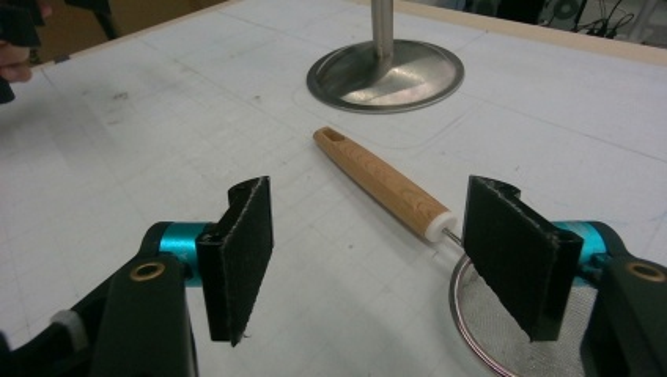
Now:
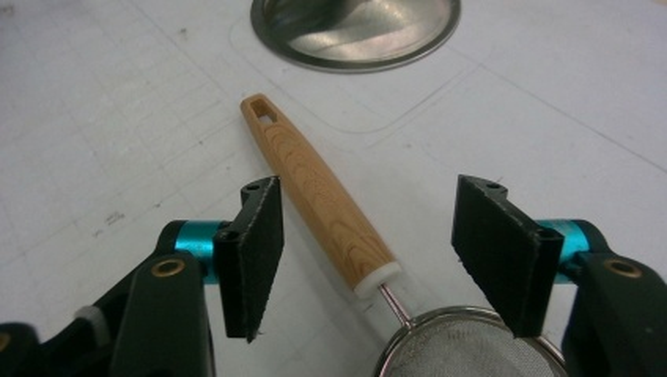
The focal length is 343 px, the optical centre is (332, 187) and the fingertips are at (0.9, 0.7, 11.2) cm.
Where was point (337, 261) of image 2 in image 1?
[410, 216]
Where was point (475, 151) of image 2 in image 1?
[495, 153]
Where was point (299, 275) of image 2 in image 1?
[377, 238]
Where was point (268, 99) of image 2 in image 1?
[334, 129]
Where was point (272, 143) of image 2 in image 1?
[345, 152]
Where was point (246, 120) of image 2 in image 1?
[317, 145]
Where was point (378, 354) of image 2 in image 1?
[447, 283]
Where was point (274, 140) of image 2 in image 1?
[346, 150]
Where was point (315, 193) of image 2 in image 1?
[385, 176]
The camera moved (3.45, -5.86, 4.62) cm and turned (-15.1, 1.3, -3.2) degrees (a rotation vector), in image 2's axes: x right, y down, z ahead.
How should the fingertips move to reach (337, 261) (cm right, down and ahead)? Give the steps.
In image 1: (410, 216)
Lens distortion: small
With the camera's turn undone = (410, 216) rotated by (15.1, -1.3, 3.2) degrees = (403, 129)
Shift in y = 129 − 261 = -132 px
Pixels from centre = 129 − 187 = -58 px
Depth = (focal length × move down − pixels from centre × move ahead) / shift = (343 × (-5.86) − (-58) × 4.62) / (-132) = (-2009.98 − (-267.96)) / (-132) = -1742.02 / (-132) = 13.2 cm
Right of the camera = (x − centre x) × depth / focal length = (337 − 332) × 13.2 / 343 = 0.2 cm
Down from the camera = (y − centre y) × depth / focal length = (261 − 187) × 13.2 / 343 = 2.8 cm
From the fingertips = (right, down, depth) − fingertips = (0.2, 2.8, 13.2) − (0.9, 0.7, 11.2) = (-0.7, 2.1, 2.0) cm
Between the fingers? no
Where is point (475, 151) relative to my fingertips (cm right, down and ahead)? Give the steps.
In image 1: (495, 153)
Lens distortion: small
With the camera's turn undone = (495, 153) rotated by (15.1, -1.3, 3.2) degrees = (499, 68)
Shift in y = 68 − 151 = -83 px
Pixels from centre = 68 − 187 = -119 px
Depth = (focal length × move down − pixels from centre × move ahead) / shift = (343 × (-5.86) − (-119) × 4.62) / (-83) = (-2009.98 − (-549.78)) / (-83) = -1460.2 / (-83) = 17.6 cm
Right of the camera = (x − centre x) × depth / focal length = (475 − 332) × 17.6 / 343 = 7.3 cm
Down from the camera = (y − centre y) × depth / focal length = (151 − 187) × 17.6 / 343 = -1.8 cm
From the fingertips = (right, down, depth) − fingertips = (7.3, -1.8, 17.6) − (0.9, 0.7, 11.2) = (6.4, -2.5, 6.4) cm
Between the fingers? no
